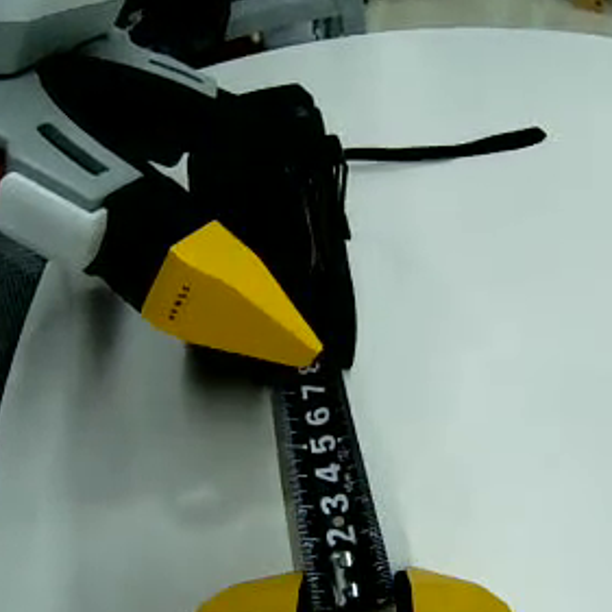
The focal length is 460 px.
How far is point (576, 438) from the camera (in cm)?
14.1
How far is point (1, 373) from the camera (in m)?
0.206
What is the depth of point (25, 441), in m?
0.165
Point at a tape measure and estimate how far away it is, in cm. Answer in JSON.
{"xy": [338, 541], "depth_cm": 10.9}
